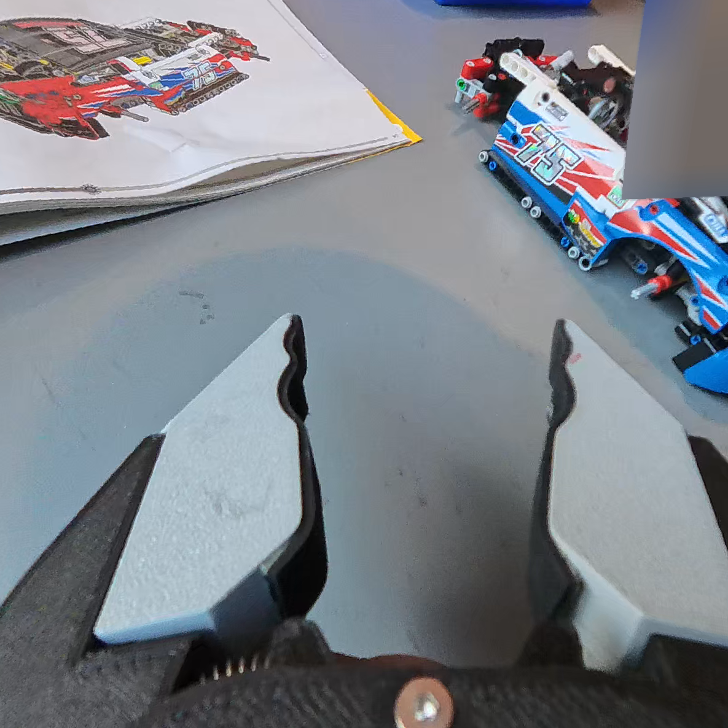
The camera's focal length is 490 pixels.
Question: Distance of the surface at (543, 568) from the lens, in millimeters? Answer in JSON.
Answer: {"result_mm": 70}

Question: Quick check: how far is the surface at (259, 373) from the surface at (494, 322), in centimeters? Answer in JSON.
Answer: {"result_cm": 14.2}

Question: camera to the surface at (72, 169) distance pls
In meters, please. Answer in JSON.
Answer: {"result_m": 0.207}

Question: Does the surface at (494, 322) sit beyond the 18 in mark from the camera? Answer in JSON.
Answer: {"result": false}

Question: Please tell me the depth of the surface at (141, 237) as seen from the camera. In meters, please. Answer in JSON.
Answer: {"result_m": 0.217}

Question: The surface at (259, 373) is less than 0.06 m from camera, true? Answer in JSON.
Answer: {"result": false}

